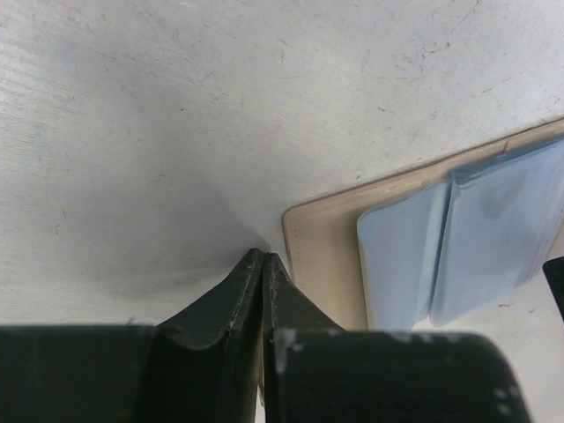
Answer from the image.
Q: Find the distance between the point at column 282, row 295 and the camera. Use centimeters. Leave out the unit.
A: 9.6
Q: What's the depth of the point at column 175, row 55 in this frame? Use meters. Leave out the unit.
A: 0.101
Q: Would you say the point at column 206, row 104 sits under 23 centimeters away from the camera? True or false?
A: True
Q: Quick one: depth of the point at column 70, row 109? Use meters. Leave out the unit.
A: 0.099
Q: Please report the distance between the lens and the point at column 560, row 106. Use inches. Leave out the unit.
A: 6.6
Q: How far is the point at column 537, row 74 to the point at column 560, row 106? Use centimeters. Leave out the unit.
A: 2.7
